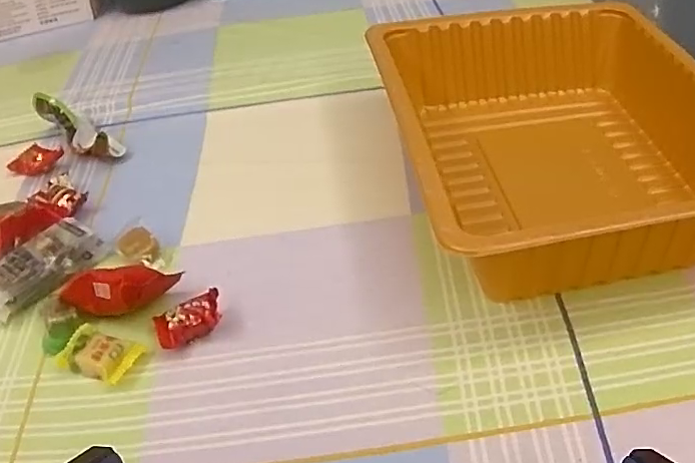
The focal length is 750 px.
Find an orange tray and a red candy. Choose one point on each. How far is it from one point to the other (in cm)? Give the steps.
Orange tray: pixel (571, 144), depth ~ 51.7 cm
Red candy: pixel (192, 317), depth ~ 39.6 cm
Difference in the image plane ~ 26.5 cm
Depth difference = 51.7 - 39.6 = 12.1 cm
Total distance = sqrt(difference in the image plane**2 + depth difference**2) = sqrt(26.5**2 + 12.1**2) = 29.1 cm
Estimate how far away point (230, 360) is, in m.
0.39
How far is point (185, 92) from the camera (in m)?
0.62
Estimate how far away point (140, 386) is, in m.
0.38
